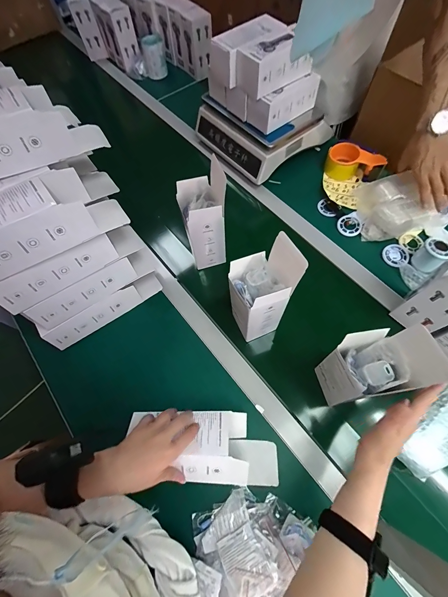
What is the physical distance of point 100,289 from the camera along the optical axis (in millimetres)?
527

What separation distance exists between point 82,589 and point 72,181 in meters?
0.487

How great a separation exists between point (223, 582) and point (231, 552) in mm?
37

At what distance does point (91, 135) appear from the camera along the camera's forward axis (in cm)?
43.9

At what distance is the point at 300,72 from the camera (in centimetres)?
60.8

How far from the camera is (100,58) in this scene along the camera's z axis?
1.039 meters

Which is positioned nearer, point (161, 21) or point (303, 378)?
point (303, 378)

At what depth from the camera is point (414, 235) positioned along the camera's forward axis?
654 millimetres

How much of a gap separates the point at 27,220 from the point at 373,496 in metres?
0.563

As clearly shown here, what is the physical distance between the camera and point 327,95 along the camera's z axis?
0.759 metres

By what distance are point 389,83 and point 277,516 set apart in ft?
3.156

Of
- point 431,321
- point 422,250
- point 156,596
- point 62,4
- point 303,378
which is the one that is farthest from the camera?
point 62,4

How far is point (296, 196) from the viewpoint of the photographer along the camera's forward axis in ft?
2.374

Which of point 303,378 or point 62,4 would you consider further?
point 62,4

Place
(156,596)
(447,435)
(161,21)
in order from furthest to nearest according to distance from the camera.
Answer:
(161,21), (447,435), (156,596)

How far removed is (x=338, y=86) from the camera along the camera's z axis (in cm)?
74.9

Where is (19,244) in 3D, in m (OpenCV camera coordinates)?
(-0.286, -0.076, 0.384)

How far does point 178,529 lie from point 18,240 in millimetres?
496

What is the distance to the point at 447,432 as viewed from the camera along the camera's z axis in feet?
1.423

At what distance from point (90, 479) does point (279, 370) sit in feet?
1.905

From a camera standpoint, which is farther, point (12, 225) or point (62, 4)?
point (62, 4)

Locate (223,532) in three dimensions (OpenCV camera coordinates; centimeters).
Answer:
(-0.1, 35.8, 42.1)

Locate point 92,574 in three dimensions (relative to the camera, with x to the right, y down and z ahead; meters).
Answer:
(-0.104, 0.218, 0.216)
